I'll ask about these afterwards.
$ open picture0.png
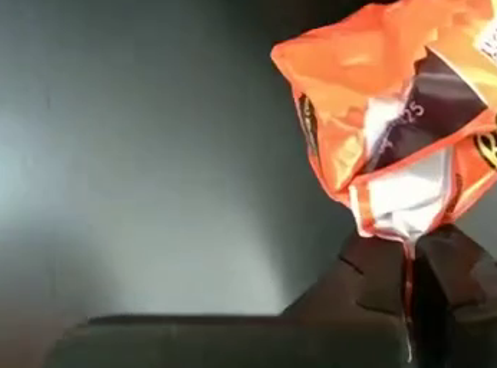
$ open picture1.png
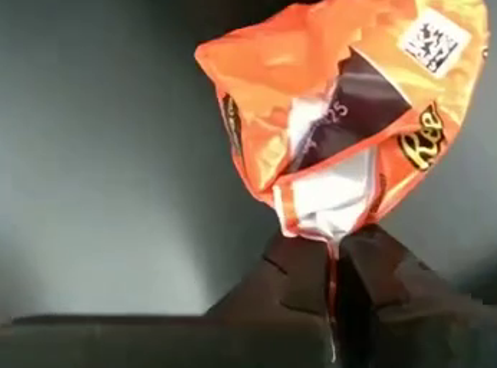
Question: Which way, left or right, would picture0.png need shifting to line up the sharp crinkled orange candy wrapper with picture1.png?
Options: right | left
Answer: left

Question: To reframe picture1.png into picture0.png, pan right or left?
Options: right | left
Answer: left

